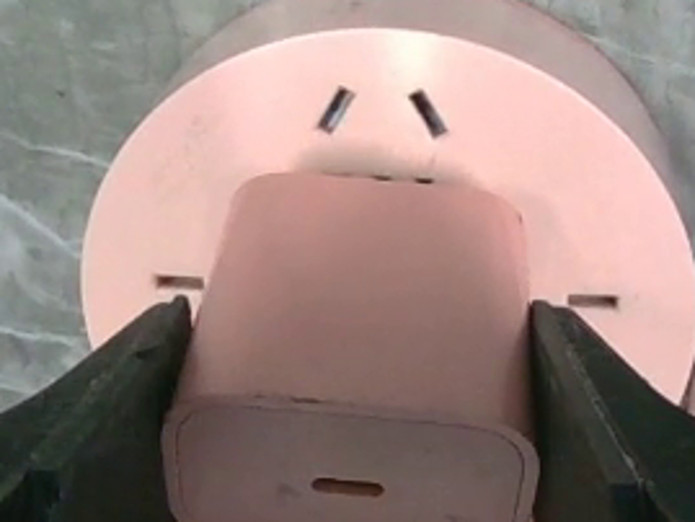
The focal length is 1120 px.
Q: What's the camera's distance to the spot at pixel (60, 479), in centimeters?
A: 9 cm.
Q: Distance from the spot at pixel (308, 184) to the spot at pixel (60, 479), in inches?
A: ~3 in
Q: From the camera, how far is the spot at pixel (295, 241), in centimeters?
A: Looks like 15 cm.
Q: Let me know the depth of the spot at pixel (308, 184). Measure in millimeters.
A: The depth is 163 mm.
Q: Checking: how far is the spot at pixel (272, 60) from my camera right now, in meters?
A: Maybe 0.16 m.
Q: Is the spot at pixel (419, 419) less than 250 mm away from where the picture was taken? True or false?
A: true
